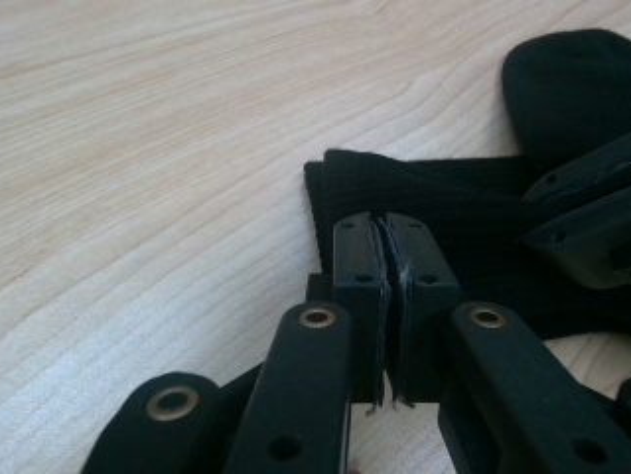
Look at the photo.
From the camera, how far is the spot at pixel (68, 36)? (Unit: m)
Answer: It's 0.194 m away.
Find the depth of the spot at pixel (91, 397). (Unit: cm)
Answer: Depth: 12.0 cm.
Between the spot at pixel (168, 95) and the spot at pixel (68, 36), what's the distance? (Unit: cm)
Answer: Roughly 6.0 cm.
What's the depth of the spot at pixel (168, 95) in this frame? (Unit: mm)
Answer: Its depth is about 179 mm.
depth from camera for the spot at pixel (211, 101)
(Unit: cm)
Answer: I'd say 17.8 cm.
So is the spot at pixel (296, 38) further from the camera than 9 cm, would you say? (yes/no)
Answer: yes
